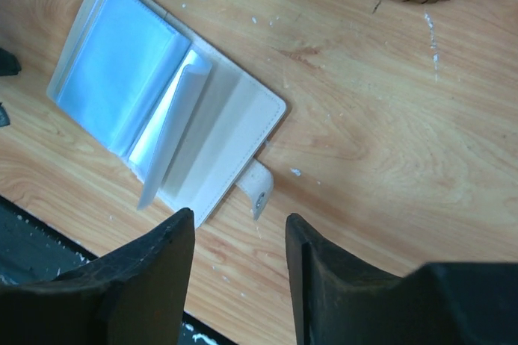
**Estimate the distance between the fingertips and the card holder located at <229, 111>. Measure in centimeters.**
8 cm

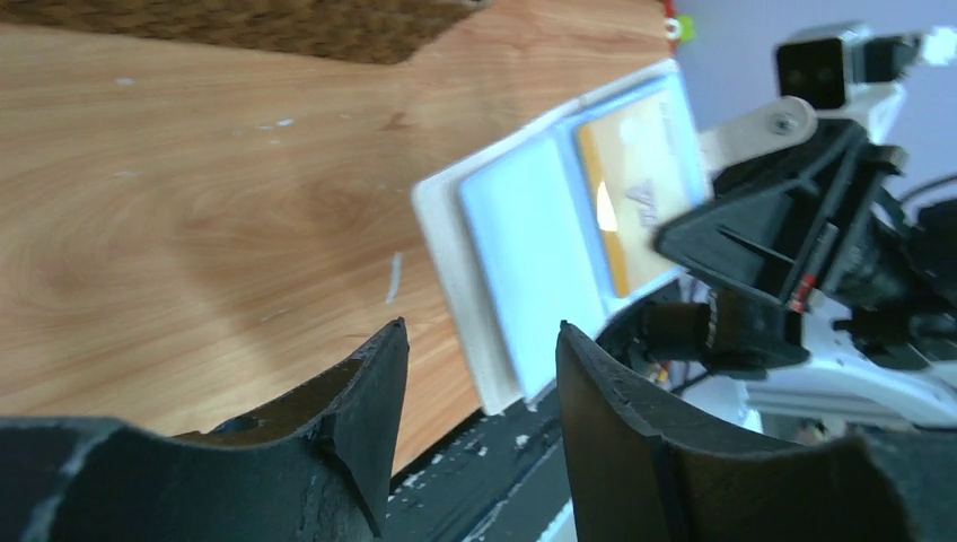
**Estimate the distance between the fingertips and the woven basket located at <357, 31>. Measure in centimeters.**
19 cm

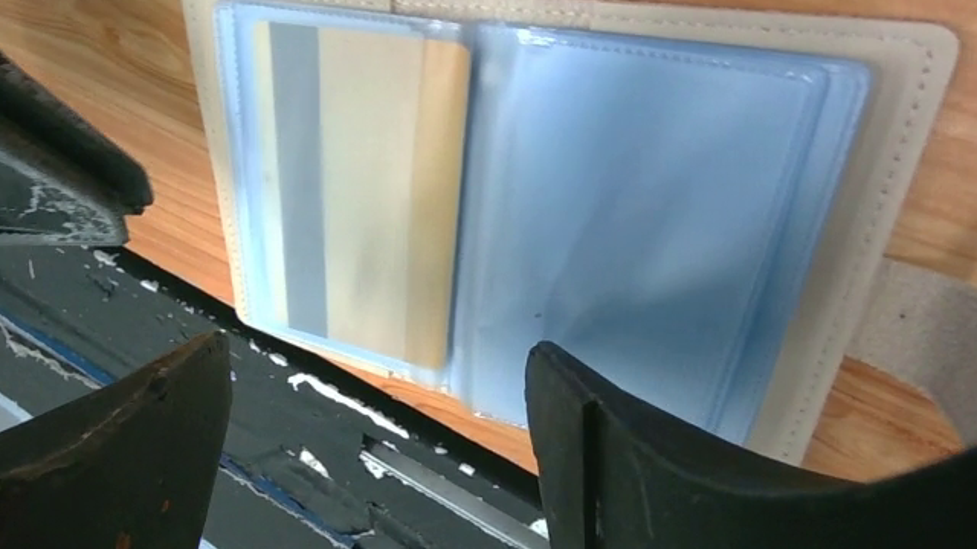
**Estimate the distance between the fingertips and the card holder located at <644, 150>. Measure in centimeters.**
7 cm

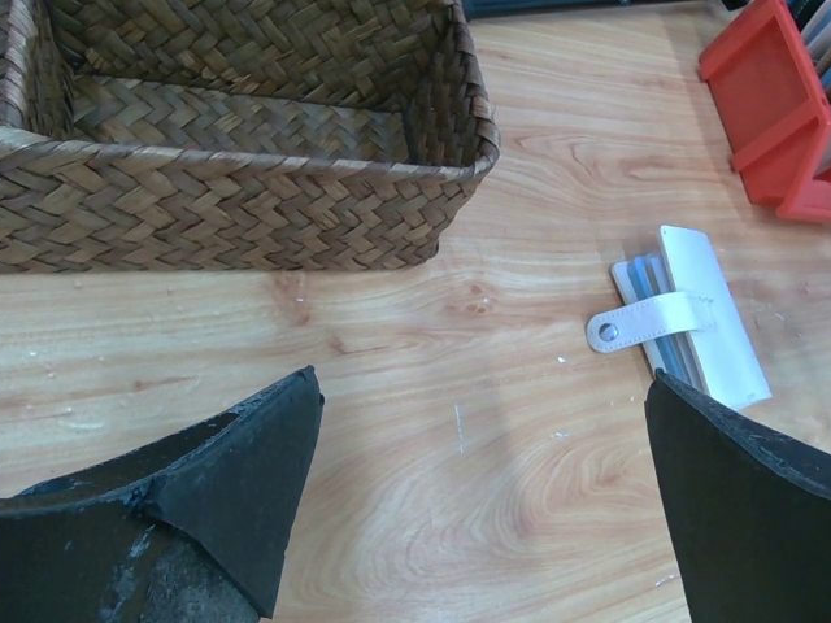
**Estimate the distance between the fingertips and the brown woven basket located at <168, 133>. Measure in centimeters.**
20 cm

